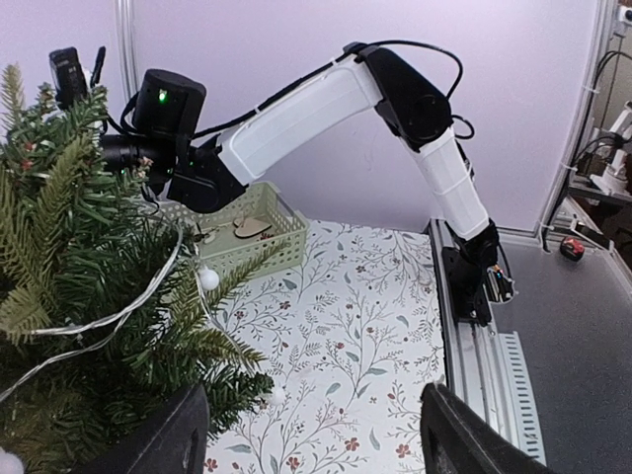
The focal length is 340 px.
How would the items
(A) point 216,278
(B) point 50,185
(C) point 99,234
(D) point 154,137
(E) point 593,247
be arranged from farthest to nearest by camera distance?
(E) point 593,247, (D) point 154,137, (A) point 216,278, (C) point 99,234, (B) point 50,185

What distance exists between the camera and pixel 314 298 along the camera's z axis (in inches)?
21.77

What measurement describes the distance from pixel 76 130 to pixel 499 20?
0.693 m

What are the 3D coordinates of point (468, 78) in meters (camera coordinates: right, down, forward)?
(0.307, -0.304, 0.570)

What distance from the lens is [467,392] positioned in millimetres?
398

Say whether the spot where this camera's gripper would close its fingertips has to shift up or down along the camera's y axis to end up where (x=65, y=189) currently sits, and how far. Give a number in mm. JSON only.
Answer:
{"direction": "up", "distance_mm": 71}

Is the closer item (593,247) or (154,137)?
(154,137)

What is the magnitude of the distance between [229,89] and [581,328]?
86.6cm

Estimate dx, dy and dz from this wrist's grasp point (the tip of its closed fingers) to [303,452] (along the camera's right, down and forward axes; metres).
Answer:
(-0.011, 0.207, 0.243)

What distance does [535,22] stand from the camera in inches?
18.45

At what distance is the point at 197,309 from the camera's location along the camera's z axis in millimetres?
234

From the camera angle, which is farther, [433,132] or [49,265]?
[433,132]

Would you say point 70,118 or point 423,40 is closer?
point 70,118

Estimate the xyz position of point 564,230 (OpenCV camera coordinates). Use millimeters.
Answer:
(684, -5, 742)

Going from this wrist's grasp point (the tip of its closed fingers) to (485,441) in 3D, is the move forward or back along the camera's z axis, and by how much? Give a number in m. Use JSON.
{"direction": "back", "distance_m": 0.036}

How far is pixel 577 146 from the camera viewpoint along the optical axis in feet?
1.838

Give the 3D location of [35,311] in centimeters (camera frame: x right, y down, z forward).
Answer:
(-12.0, 3.4, 10.8)

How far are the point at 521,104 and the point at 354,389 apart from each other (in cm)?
62.4

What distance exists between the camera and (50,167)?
0.114m

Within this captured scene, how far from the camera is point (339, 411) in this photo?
385 millimetres

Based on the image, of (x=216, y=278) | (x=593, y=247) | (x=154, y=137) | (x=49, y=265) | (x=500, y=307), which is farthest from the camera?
(x=593, y=247)

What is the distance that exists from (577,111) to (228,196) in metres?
0.714

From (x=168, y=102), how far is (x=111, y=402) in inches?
10.42

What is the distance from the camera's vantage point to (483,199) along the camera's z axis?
2.325ft

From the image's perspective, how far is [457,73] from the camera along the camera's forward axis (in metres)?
0.572

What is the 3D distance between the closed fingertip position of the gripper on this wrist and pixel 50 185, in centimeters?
13.4

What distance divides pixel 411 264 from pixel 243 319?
1.090 feet
